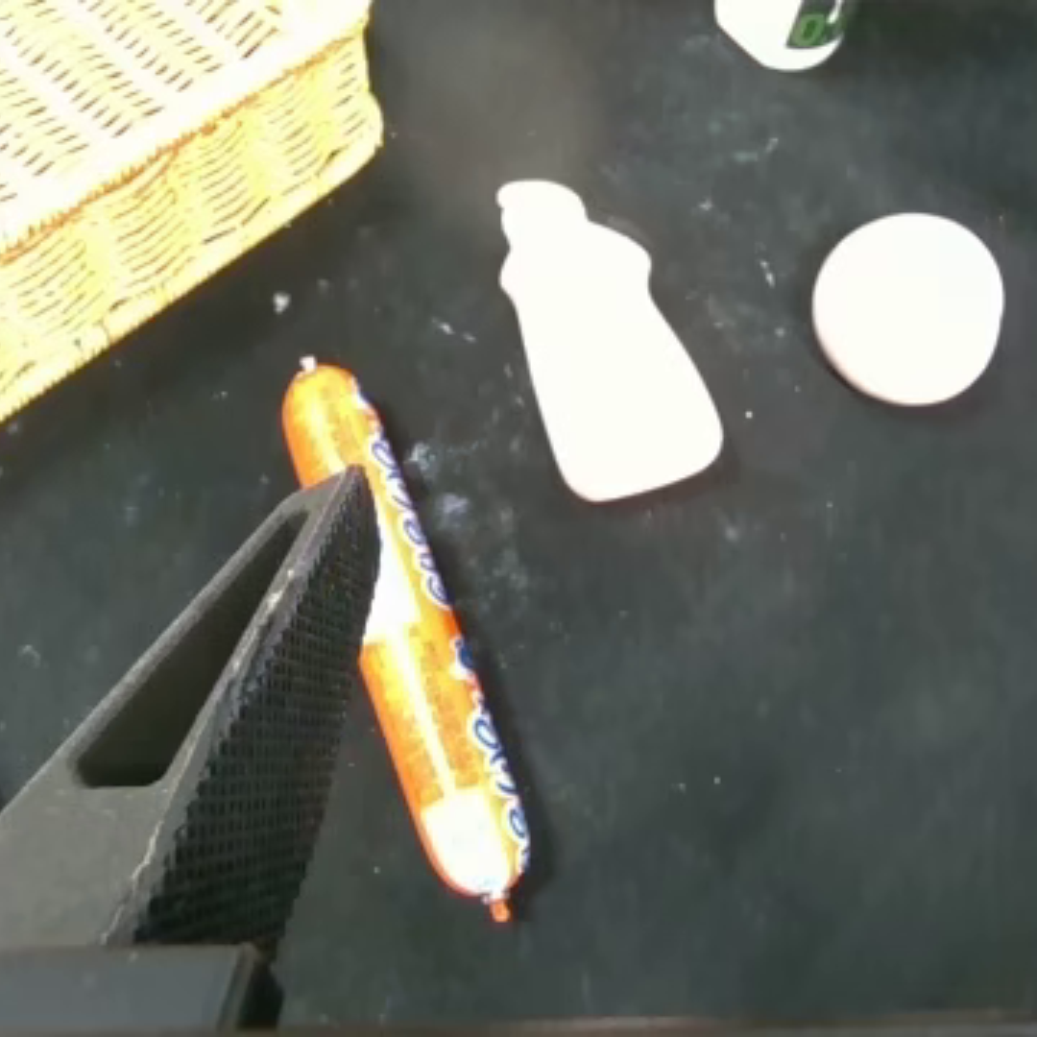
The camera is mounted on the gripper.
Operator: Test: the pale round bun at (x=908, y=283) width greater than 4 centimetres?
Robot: yes
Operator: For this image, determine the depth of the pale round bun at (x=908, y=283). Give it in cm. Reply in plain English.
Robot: The distance from the camera to the pale round bun at (x=908, y=283) is 32.7 centimetres.
